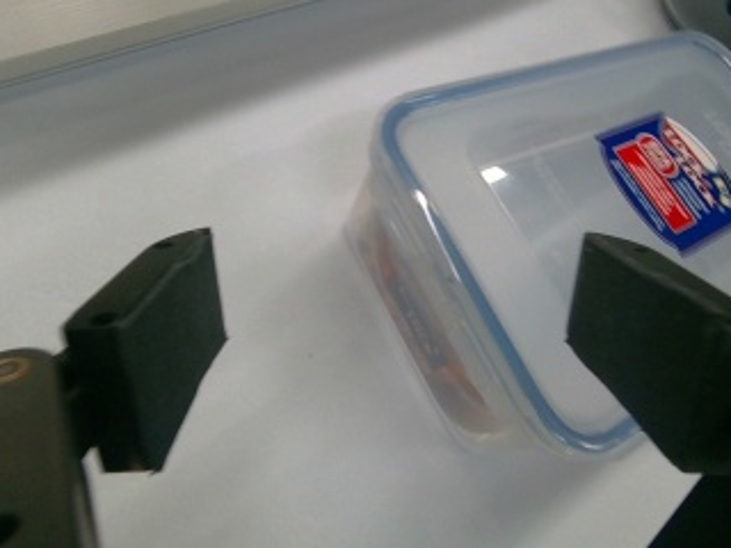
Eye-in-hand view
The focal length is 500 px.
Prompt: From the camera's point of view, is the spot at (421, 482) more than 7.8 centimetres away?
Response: yes

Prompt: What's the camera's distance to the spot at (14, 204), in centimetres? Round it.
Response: 18 centimetres

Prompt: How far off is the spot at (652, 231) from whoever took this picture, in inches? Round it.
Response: 6 inches

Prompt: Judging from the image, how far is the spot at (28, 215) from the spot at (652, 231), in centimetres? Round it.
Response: 22 centimetres

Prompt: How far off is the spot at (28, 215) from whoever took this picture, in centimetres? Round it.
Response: 18 centimetres

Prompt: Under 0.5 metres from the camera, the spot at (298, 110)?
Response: yes

